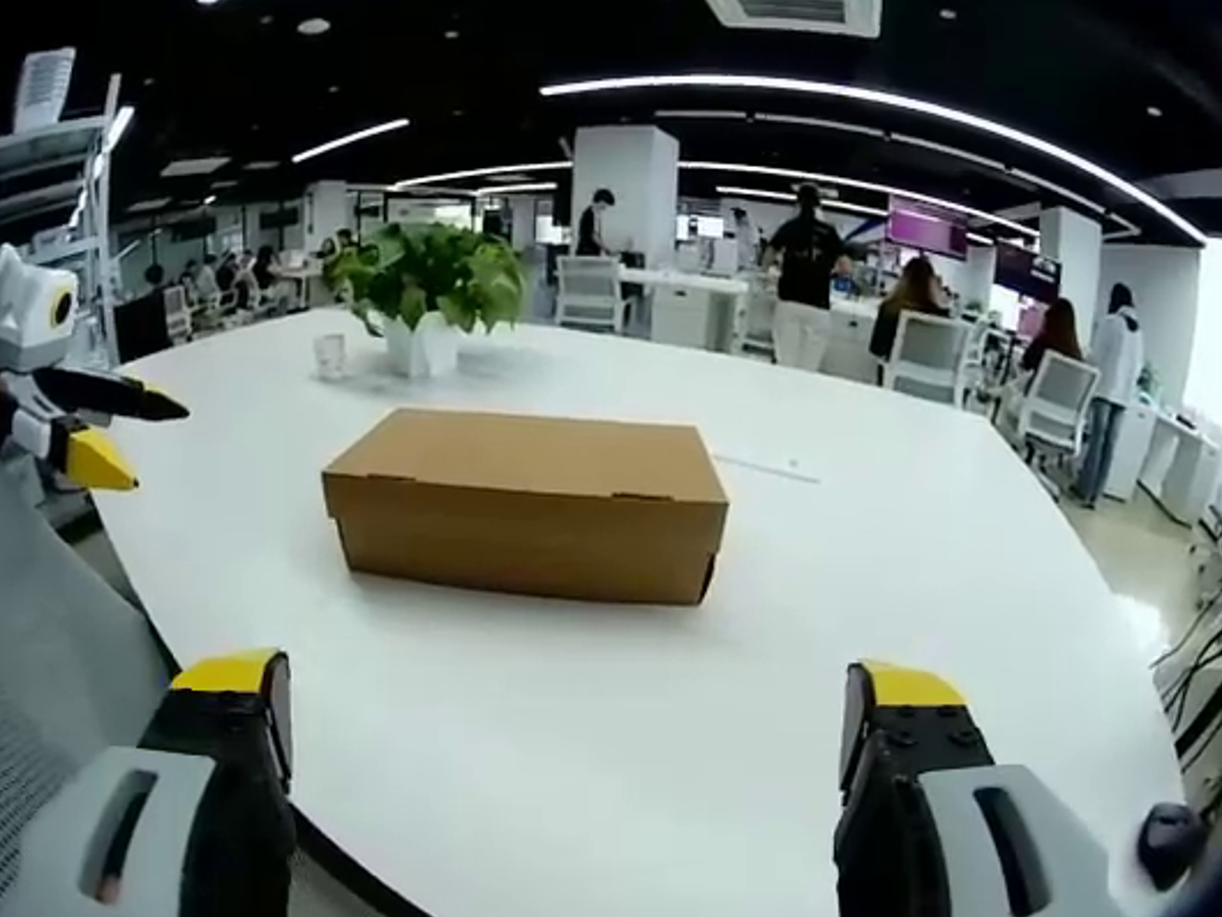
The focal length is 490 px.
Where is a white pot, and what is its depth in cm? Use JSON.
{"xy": [421, 354], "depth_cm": 86.9}
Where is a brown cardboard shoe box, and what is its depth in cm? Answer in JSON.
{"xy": [571, 509], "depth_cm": 32.7}
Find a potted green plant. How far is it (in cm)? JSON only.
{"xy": [416, 285], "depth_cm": 76.7}
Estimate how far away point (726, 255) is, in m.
5.272
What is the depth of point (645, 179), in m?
5.084
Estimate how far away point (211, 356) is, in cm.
112.4
